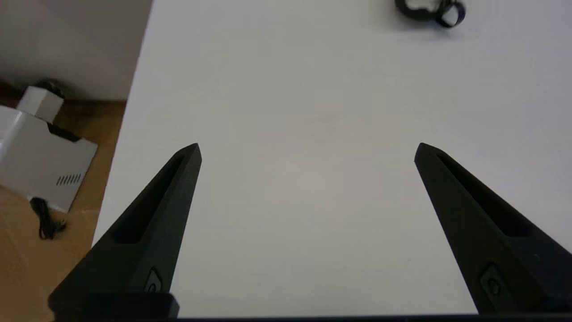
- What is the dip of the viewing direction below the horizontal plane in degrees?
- 70 deg
